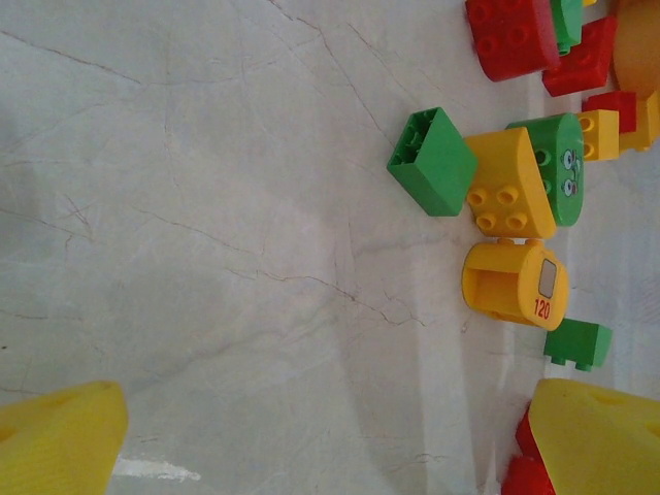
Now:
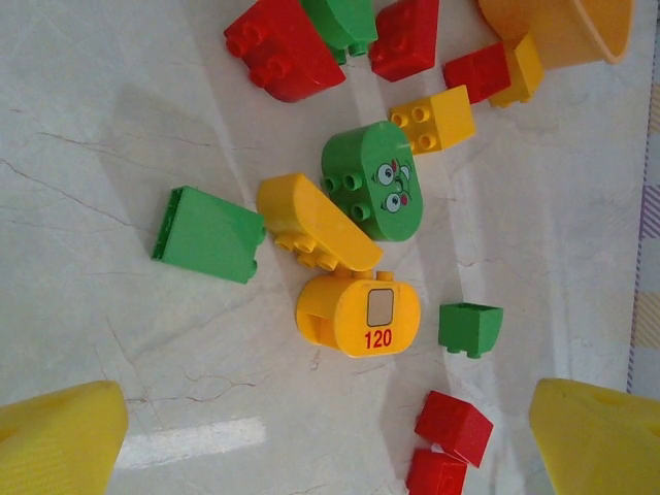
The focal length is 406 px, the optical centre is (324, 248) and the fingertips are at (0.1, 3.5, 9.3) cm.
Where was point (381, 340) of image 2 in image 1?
[542, 311]
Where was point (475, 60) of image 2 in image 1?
[619, 98]
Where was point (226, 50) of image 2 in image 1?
[464, 17]
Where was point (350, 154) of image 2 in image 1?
[544, 132]
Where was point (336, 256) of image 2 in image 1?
[531, 214]
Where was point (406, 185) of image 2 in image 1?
[577, 177]
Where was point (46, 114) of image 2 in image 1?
[354, 10]
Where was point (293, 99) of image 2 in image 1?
[498, 77]
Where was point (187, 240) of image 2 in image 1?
[432, 154]
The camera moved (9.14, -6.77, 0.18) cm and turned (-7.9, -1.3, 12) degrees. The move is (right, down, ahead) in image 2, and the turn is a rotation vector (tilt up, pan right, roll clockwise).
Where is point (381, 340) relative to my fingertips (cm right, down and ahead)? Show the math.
In image 1: (542, 311)
Lens distortion: small
Corrected for the turn = (542, 311) rotated by (7.9, 1.3, -12) degrees = (556, 207)
Disparity in x = 556 - 381 = 175 px
Pixels from centre = 556 - 324 = 232 px
Depth = (focal length · move right - pixels from centre · move ahead) / disparity = (406 · 9.14 - 232 · 0.18) / 175 = (3710.84 - 41.76) / 175 = 3669.08 / 175 = 21.0 cm
Right of the camera = (x - centre x) · depth / focal length = (381 - 324) · 21.0 / 406 = 2.9 cm
Down from the camera = (y - centre y) · depth / focal length = (340 - 248) · 21.0 / 406 = 4.8 cm
From the fingertips = (right, down, depth) - fingertips = (2.9, 4.8, 21.0) - (0.1, 3.5, 9.3) = (2.8, 1.3, 11.7) cm
Would the fingertips close on that exact spot? no
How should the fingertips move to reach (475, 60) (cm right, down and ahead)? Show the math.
In image 1: (619, 98)
Lens distortion: small
Corrected for the turn = (619, 98) rotated by (7.9, 1.3, -12) degrees = (609, -39)
Disparity in x = 609 - 475 = 134 px
Pixels from centre = 609 - 324 = 285 px
Depth = (focal length · move right - pixels from centre · move ahead) / disparity = (406 · 9.14 - 285 · 0.18) / 134 = (3710.84 - 51.3) / 134 = 3659.54 / 134 = 27.3 cm
Right of the camera ≈ 10.3 cm
Down from the camera ≈ -12.8 cm
From the fingertips = (right, down, depth) - fingertips = (10.3, -12.8, 27.3) - (0.1, 3.5, 9.3) = (10.2, -16.3, 18.0) cm
Would the fingertips close on that exact spot? no
